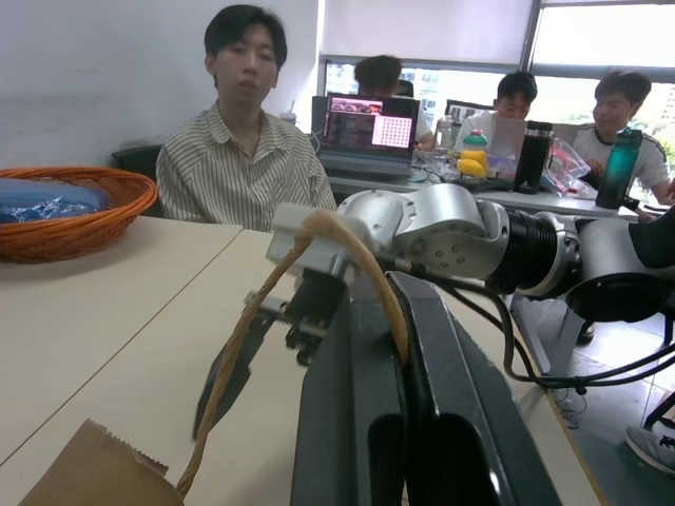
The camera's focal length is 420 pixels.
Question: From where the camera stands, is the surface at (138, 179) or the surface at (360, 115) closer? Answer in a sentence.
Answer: The surface at (138, 179) sits closer.

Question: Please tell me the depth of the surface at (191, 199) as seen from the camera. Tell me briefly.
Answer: 89.1 cm.

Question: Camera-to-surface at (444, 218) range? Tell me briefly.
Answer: Maybe 27.8 cm.

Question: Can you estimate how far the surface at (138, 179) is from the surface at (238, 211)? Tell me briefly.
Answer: About 21.6 cm apart.

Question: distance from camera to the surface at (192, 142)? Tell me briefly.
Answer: About 88.8 cm.

